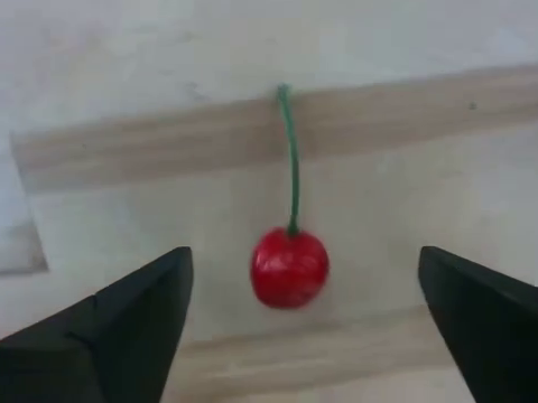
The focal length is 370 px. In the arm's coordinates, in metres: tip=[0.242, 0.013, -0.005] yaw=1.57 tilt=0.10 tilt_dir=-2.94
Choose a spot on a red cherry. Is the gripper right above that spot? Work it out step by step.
Red cherry: at (289, 269)
Where the gripper would land: (317, 261)
Error right in the picture: about -0.008 m
Error up in the picture: about 0.003 m
Picture right, in the arm's axes = (cos(yaw), sin(yaw)) = (cos(1.57), sin(1.57)) = (0.001, 1.000)
Picture up, in the arm's axes = (-sin(yaw), cos(yaw)) = (-1.000, 0.001)
Move = error right * picture right + error up * picture up = -0.008 * (0.001, 1.000) + 0.003 * (-1.000, 0.001) = (-0.003, -0.008) m
Target = tip + move = (0.242, 0.013) + (-0.003, -0.008) = (0.239, 0.005) m
Length of the move = sqrt((-0.003)^2 + (-0.008)^2) = 0.009 m
Lined up (within 0.02 m)? 0.009 < 0.02, so yes
